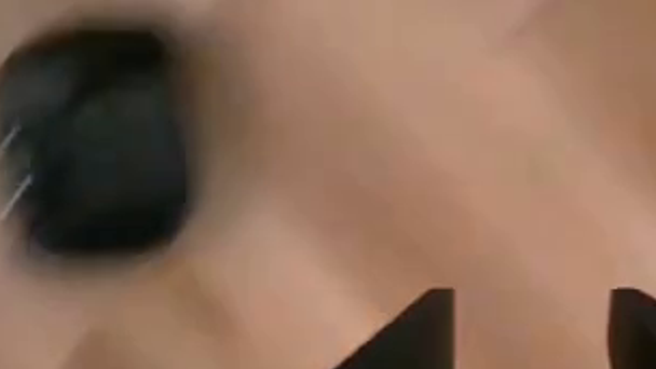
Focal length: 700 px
Prompt: Does the point at (639, 195) lie beyond 35 cm of the camera? Return a boolean.
Response: false

Prompt: Tell me: the point at (167, 126) or the point at (475, 42), which is nearer the camera?
Response: point at (475, 42)

Prompt: Could you estimate how far the point at (318, 104) is from the camera in cm? No need to be exact. Just the number.
Response: 25

Prompt: Work out how far the point at (188, 350) is from the camera's viewpoint. Measure in cm. No need to be exact. Just the number.
Response: 30

Prompt: Of the point at (637, 42) and the point at (234, 78), which is a longer way from the camera?
Response: point at (234, 78)

Prompt: Not the pixel distance, the real one: how far is the point at (188, 350) from the point at (167, 126) in cm? No need to be exact. Just the number.
Response: 9

